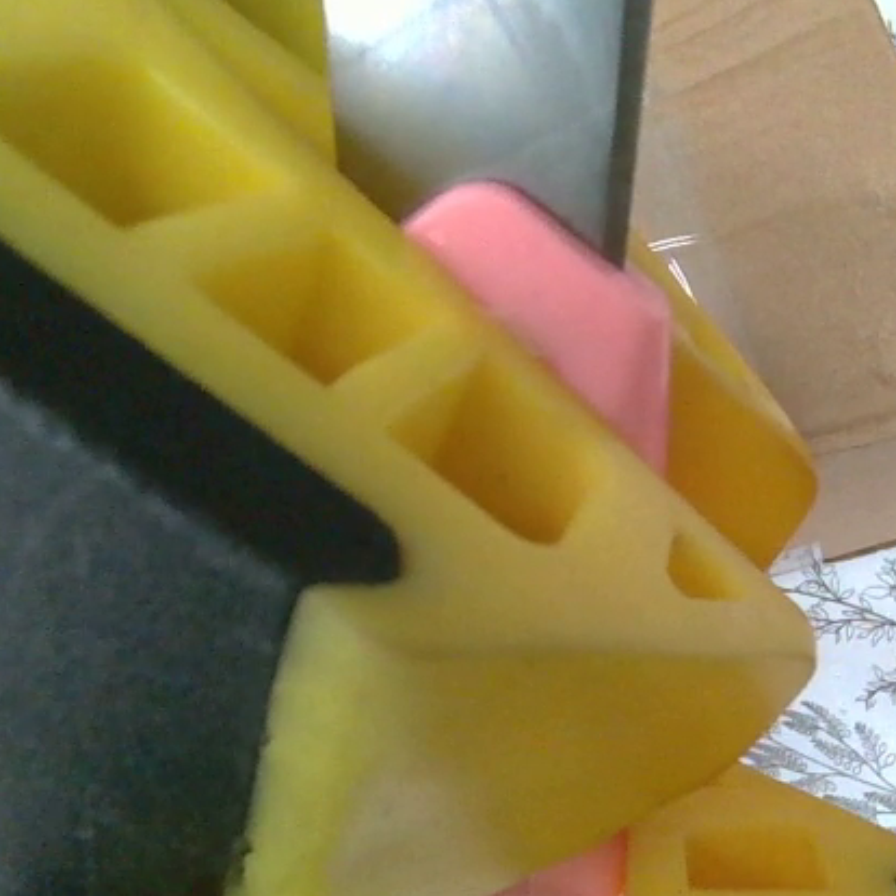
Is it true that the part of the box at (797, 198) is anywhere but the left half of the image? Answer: yes
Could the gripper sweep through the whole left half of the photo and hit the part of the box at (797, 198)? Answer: no
